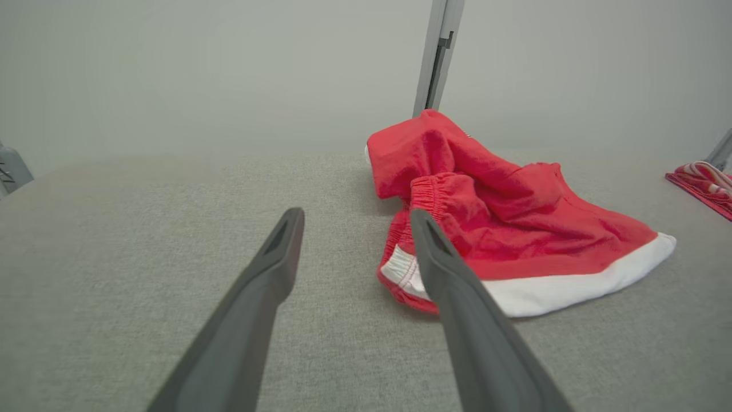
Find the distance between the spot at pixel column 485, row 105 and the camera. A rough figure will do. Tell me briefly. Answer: About 706 mm from the camera.
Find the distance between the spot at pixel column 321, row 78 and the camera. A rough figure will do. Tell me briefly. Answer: About 619 mm from the camera.
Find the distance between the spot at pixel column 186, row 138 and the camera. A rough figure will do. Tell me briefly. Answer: About 660 mm from the camera.
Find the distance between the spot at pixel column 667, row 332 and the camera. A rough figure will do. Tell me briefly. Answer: About 193 mm from the camera.
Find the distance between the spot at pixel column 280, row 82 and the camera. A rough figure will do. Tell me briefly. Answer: About 612 mm from the camera.
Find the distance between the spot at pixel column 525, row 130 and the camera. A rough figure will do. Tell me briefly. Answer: About 762 mm from the camera.
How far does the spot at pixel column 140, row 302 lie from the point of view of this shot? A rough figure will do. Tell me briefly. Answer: Approximately 189 mm.
